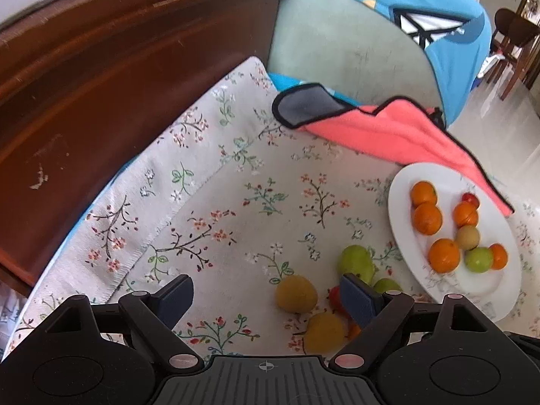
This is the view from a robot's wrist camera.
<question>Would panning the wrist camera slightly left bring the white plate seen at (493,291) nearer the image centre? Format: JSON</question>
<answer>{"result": "no"}</answer>
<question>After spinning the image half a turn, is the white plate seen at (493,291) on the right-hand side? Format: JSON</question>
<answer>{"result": "no"}</answer>
